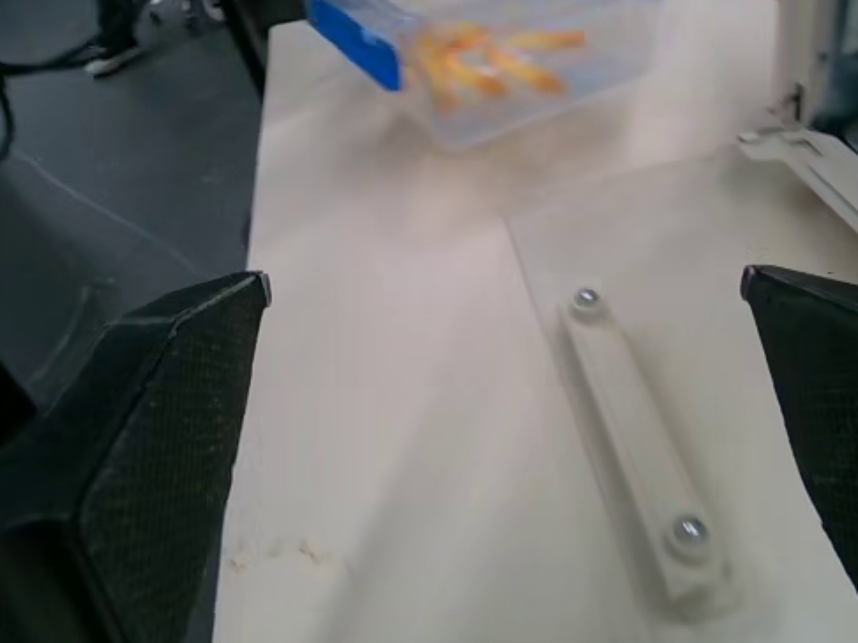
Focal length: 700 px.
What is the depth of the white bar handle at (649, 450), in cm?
25.3
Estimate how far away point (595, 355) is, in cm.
27.3
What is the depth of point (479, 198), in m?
0.390
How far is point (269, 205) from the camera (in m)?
0.427
